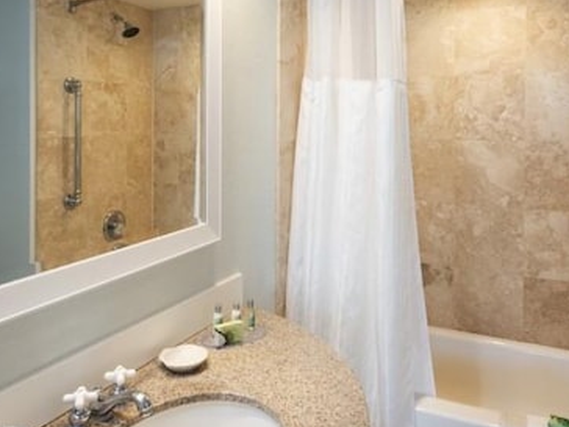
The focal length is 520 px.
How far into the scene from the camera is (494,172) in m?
2.58

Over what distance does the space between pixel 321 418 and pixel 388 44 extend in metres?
1.32

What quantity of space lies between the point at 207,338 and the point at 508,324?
5.74 feet

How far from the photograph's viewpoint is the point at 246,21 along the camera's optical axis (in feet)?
5.91

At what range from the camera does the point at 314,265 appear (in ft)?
6.63

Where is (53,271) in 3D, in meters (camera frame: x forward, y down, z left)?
(1.11, 0.12, 0.49)

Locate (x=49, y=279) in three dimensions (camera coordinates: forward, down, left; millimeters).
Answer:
(1096, 138, 491)

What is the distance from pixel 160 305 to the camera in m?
1.46

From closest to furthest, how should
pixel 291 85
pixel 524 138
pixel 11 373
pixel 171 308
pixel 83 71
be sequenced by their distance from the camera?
pixel 11 373, pixel 83 71, pixel 171 308, pixel 291 85, pixel 524 138

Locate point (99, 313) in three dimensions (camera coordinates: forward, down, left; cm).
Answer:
(124, 24, 44)

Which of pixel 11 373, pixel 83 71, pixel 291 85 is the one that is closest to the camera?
pixel 11 373

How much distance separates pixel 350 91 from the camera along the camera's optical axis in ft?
6.39

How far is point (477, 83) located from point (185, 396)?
82.7 inches

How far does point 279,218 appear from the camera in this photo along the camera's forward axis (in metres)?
2.05

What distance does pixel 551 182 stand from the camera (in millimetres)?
2469

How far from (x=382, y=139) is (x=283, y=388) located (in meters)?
1.01

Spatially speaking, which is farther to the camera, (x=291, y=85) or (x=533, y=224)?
(x=533, y=224)

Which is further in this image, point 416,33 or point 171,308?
point 416,33

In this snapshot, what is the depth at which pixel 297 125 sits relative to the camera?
2104 mm

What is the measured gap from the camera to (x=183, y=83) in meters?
1.53

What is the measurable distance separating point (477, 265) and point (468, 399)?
0.66 metres

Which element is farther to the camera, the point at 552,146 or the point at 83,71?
the point at 552,146

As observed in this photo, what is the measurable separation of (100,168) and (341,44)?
107 cm
